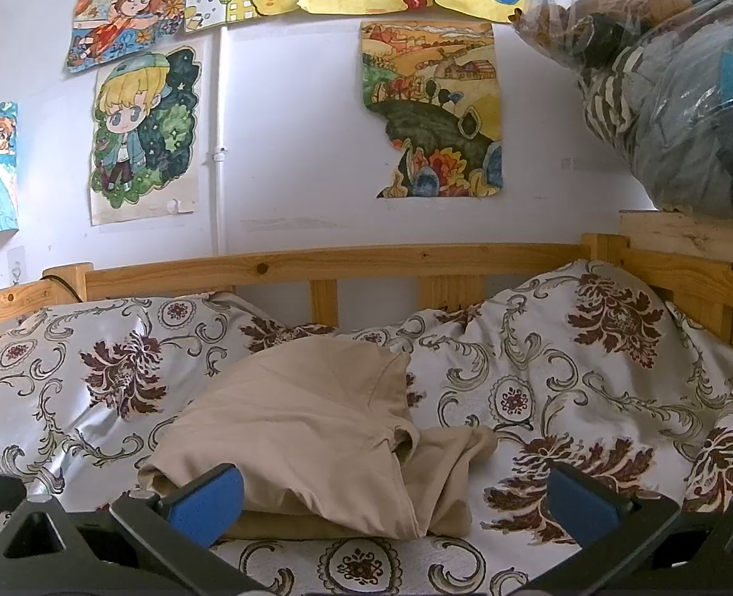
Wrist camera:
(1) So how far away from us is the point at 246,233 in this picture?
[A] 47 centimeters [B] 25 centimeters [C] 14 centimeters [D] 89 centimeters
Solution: D
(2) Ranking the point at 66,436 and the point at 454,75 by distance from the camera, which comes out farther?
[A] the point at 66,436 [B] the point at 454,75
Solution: B
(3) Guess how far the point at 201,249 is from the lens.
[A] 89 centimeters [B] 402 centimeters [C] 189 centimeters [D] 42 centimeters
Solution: A
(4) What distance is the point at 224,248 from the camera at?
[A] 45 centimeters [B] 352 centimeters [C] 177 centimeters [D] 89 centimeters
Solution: D
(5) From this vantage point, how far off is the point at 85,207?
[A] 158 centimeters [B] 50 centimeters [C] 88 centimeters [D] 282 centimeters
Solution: C
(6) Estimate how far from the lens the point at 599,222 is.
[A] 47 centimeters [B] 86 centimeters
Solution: B
